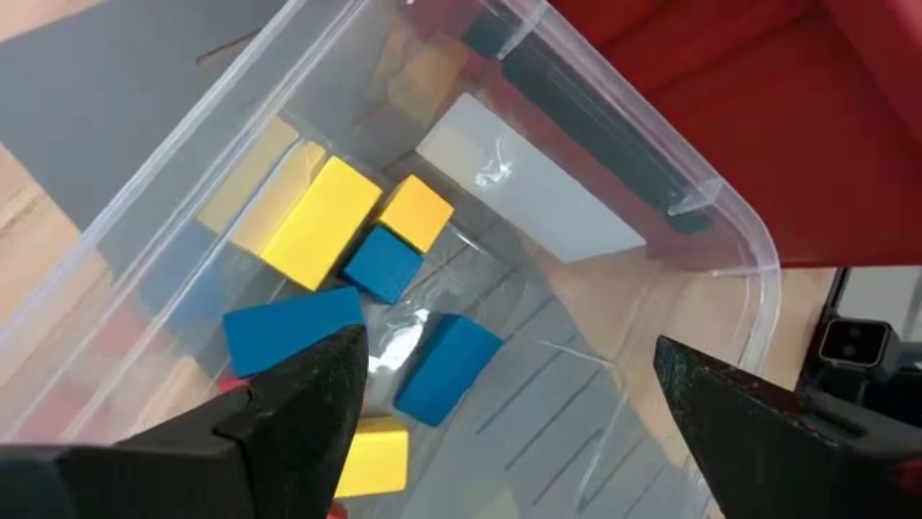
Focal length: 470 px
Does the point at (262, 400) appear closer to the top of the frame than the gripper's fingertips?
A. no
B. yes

A.

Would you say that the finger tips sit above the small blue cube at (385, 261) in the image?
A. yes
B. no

B.

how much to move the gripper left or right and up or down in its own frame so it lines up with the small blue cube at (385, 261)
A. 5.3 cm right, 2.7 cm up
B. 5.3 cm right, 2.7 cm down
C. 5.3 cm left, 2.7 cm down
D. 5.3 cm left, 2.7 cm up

C.

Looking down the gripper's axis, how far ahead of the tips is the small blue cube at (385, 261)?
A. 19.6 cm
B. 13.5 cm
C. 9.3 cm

B.

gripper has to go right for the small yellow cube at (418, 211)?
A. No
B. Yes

A.

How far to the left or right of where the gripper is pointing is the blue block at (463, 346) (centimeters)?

1.2 cm left

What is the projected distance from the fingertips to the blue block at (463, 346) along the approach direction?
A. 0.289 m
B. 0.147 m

B.

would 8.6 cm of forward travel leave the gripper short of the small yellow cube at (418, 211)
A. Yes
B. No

A.

